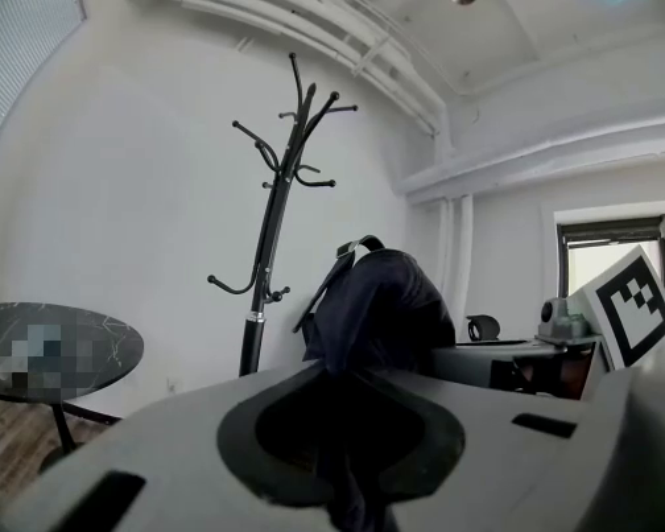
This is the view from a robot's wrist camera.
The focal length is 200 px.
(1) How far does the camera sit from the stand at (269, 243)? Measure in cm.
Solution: 48.5
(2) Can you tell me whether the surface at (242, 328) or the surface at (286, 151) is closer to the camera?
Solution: surface at (286, 151)
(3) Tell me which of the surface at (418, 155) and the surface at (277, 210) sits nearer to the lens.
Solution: surface at (277, 210)
